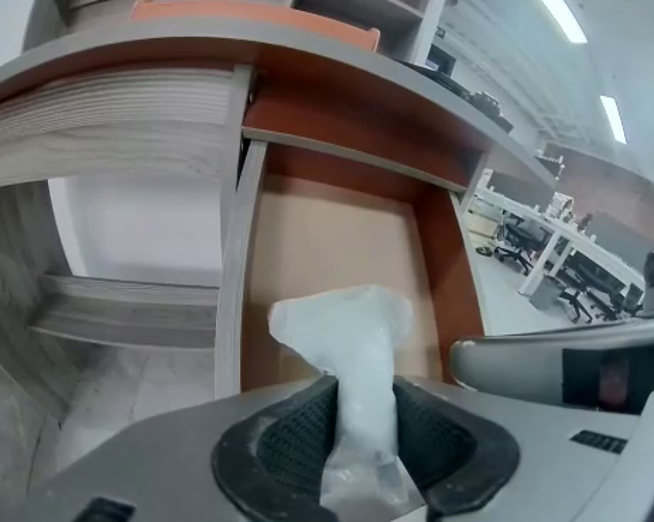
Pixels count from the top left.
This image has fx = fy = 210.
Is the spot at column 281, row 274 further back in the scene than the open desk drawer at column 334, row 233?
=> Nope.
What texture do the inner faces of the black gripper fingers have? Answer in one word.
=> Ribbed
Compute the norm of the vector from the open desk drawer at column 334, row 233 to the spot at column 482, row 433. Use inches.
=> approx 7.0 inches
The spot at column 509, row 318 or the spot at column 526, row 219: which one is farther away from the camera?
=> The spot at column 526, row 219 is the farther one.
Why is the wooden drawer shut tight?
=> The drawer isn't shut; it is pulled open.
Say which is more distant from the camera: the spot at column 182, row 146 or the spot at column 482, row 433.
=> It's the spot at column 182, row 146.
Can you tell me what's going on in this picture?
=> A gripper with black fingers holds a whitish, plastic-wrapped object over a drawer with a light tan bottom, with desks and chairs in an office-like room behind.
